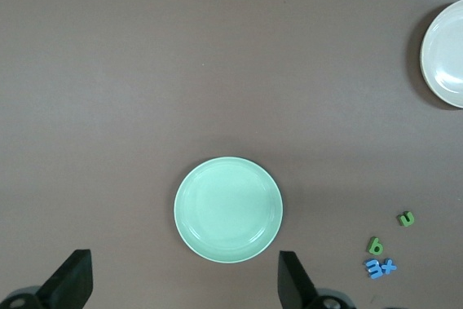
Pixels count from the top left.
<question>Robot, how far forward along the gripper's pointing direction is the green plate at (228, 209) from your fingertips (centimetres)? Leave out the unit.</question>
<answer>43.3</answer>
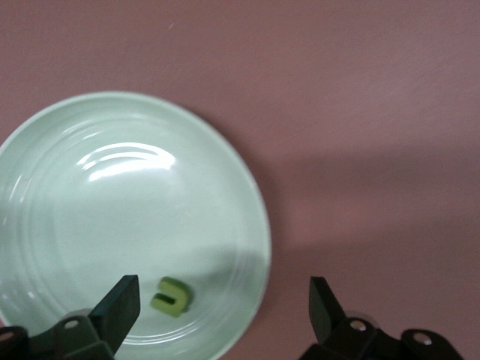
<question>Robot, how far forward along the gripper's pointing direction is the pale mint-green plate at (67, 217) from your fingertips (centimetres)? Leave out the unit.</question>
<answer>5.2</answer>
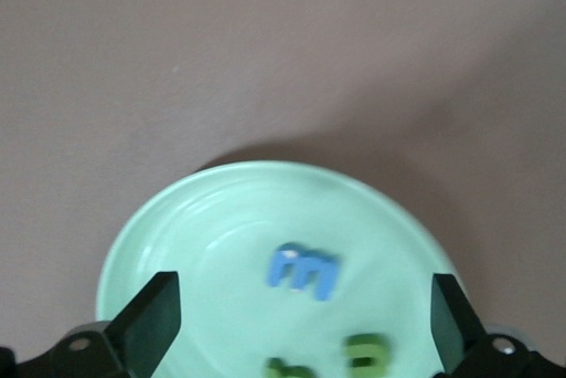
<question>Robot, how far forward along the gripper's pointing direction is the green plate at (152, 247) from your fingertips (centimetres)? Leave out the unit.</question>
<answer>7.6</answer>
